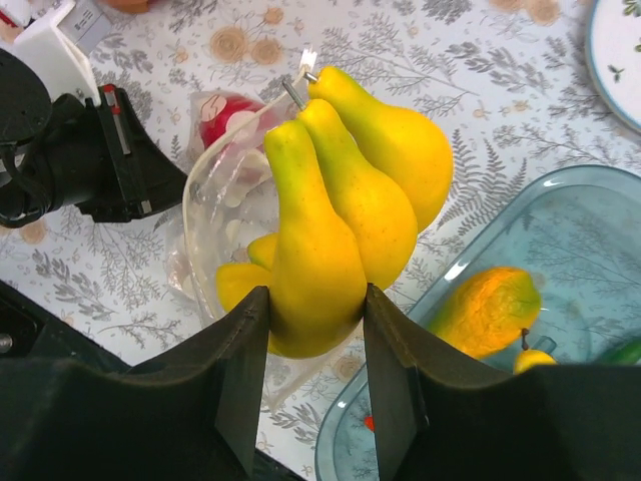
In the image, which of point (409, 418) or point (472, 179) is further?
point (472, 179)

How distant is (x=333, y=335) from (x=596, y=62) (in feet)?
1.340

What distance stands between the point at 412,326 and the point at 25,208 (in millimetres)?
254

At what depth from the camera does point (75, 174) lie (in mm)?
263

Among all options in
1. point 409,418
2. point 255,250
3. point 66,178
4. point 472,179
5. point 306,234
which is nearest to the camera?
point 409,418

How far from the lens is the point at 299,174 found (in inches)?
4.71

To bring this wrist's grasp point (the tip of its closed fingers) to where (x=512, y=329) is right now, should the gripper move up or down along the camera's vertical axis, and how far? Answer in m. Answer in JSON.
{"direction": "down", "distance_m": 0.049}

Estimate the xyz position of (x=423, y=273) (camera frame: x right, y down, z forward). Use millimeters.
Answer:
(100, 27, 385)

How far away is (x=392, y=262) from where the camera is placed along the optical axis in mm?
143

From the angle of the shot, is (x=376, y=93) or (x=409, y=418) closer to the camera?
(x=409, y=418)

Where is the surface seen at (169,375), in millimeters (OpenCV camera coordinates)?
(-26, 23, 68)

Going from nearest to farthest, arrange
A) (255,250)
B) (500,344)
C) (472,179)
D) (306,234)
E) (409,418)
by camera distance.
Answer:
(409,418) → (306,234) → (255,250) → (500,344) → (472,179)

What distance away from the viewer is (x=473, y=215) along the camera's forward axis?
0.384 metres

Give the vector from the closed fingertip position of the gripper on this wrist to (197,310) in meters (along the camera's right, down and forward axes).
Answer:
(-0.123, 0.047, 0.247)

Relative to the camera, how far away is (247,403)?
0.318 ft

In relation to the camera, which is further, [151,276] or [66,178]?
[151,276]

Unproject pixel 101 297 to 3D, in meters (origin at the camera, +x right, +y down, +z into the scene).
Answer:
(-0.226, 0.054, 0.403)

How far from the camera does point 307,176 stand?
120 millimetres

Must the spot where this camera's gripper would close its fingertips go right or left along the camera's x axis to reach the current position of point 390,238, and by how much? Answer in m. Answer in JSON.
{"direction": "right", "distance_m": 0.025}

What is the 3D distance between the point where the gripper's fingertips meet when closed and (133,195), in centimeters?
20.4

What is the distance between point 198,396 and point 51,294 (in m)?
0.435

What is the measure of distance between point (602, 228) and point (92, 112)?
450 millimetres

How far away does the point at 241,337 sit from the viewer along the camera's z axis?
9.5 centimetres

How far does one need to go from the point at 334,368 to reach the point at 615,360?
0.847 feet

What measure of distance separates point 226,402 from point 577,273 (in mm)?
400

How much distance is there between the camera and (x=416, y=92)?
0.394 meters

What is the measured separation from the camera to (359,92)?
0.454 feet
